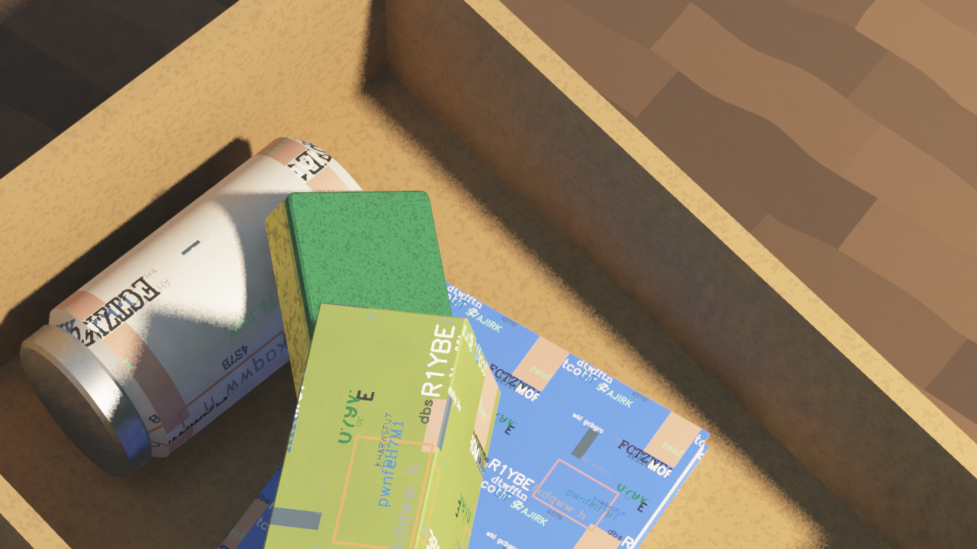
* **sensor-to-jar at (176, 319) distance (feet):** 6
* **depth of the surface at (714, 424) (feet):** 6
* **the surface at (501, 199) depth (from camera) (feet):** 6
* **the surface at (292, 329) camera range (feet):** 6
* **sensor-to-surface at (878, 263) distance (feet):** 6
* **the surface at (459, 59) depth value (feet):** 6
